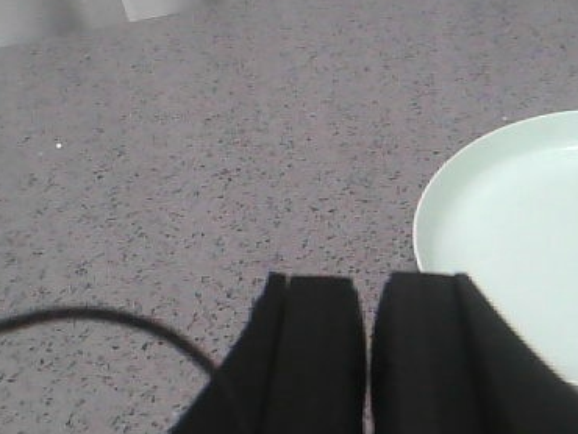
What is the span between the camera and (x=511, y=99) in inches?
18.19

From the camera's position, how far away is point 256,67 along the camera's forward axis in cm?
55.4

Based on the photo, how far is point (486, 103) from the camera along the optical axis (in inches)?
18.22

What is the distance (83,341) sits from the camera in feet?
1.233

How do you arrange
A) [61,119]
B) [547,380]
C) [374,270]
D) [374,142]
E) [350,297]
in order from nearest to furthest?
[547,380], [350,297], [374,270], [374,142], [61,119]

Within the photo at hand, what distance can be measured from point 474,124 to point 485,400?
38.1 cm

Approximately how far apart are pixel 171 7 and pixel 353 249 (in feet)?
1.181

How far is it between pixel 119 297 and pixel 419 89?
0.228 metres

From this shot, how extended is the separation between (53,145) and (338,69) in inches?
7.67

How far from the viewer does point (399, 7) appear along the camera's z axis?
0.590 meters

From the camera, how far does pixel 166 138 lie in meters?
0.500

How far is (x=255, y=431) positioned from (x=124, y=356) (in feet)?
0.959

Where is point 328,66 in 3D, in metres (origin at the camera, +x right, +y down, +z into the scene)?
(0.028, -0.106, 0.535)

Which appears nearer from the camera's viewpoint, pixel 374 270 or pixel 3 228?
pixel 374 270

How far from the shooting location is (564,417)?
3.02 inches

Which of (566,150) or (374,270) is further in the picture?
(566,150)

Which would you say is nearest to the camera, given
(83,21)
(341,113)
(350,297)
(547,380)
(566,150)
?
(547,380)

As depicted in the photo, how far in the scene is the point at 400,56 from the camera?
1.733 ft

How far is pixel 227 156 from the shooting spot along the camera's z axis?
18.52 inches

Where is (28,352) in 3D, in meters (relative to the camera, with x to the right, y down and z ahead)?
(-0.119, 0.061, 0.378)

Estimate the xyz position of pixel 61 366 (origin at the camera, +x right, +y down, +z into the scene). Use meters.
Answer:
(-0.101, 0.066, 0.367)

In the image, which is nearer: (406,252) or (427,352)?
(427,352)

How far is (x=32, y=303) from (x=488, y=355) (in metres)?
0.348
